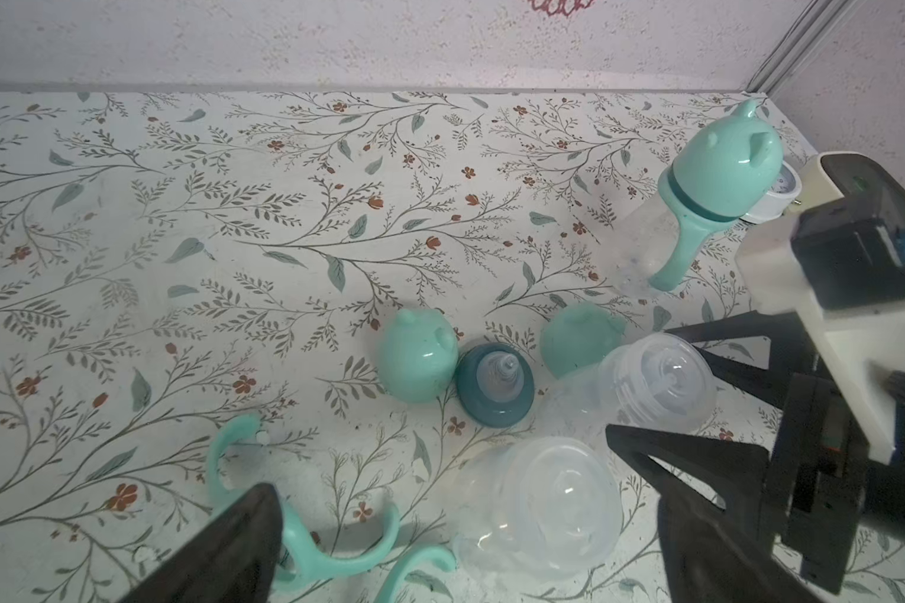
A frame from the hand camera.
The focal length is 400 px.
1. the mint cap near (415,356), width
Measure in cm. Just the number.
6.2
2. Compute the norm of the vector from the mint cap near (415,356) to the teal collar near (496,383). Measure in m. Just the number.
0.067
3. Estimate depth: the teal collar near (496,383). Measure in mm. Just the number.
307
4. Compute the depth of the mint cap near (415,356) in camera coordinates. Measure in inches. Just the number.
11.3
